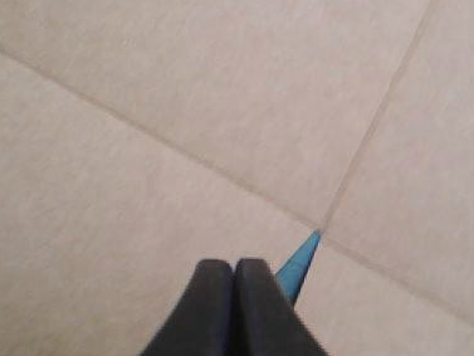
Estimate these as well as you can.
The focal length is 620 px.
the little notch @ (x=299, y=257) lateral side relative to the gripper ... right
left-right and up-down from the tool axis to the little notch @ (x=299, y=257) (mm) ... 29 right and 61 down
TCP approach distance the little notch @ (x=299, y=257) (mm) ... 118
